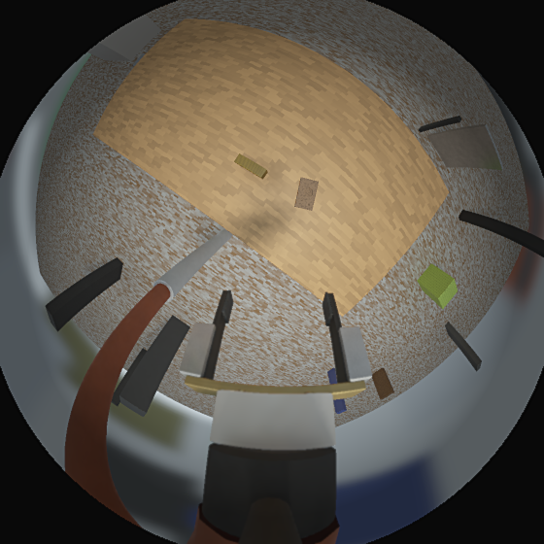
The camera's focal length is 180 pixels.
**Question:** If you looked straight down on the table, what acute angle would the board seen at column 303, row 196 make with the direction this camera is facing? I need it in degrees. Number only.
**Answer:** 6

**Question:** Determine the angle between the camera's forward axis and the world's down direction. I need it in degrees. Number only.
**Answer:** 24

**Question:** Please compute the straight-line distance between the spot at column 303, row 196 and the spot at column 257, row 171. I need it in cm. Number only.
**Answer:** 13.3

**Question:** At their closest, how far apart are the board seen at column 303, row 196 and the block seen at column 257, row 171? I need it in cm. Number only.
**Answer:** 8.5

